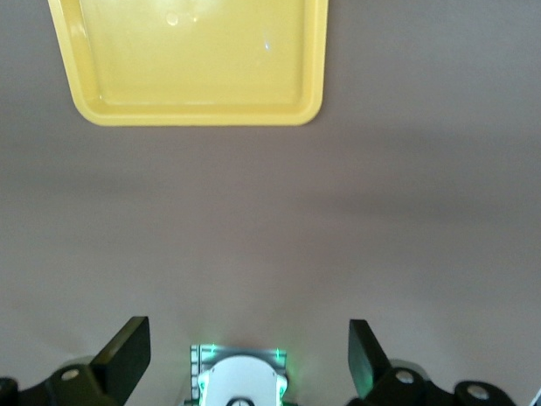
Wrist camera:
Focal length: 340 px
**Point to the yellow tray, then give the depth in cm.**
x=190, y=55, 45 cm

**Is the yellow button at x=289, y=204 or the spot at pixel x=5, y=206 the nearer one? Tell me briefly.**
This image doesn't seem to have a yellow button in it.

